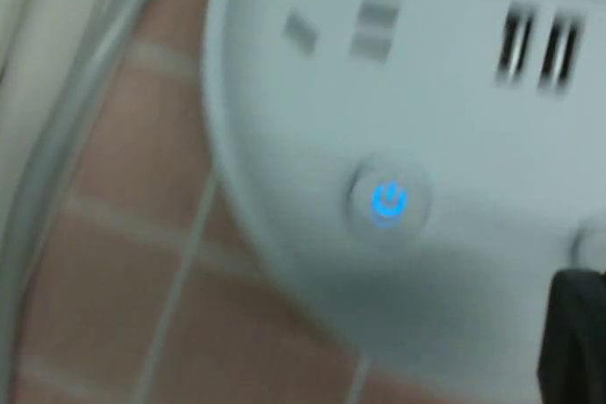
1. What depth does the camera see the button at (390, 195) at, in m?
0.153 m
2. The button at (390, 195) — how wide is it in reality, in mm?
15 mm
